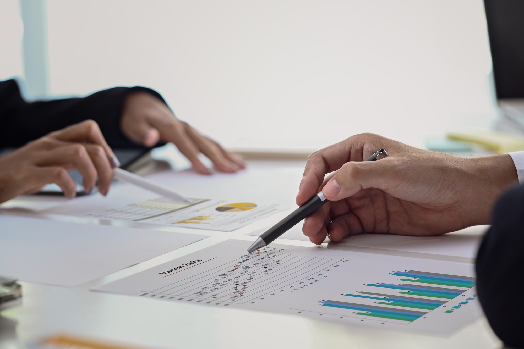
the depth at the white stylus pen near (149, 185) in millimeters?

907 mm or so.

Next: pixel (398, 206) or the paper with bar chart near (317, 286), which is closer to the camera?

The paper with bar chart near (317, 286) is the nearer one.

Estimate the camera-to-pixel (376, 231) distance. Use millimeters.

Approximately 756 mm.

